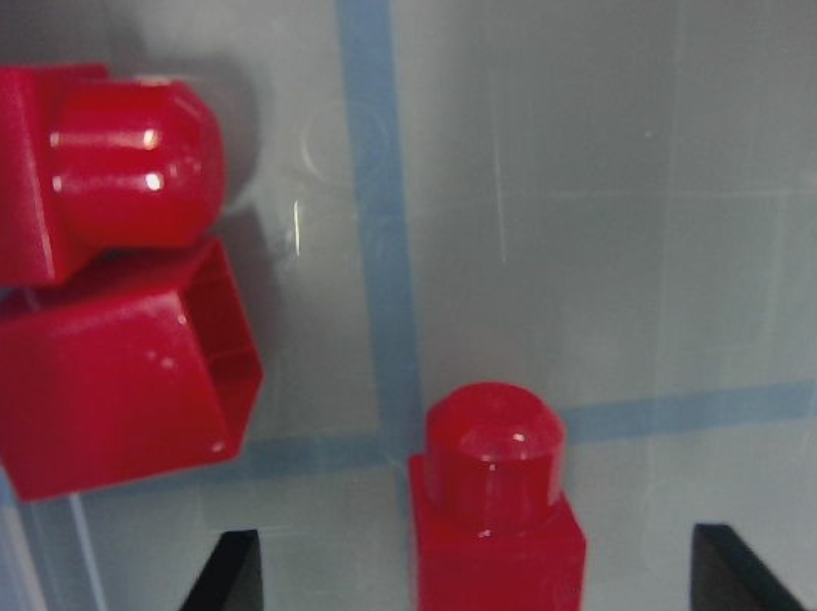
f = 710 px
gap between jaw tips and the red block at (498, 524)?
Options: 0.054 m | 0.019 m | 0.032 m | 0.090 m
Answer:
0.032 m
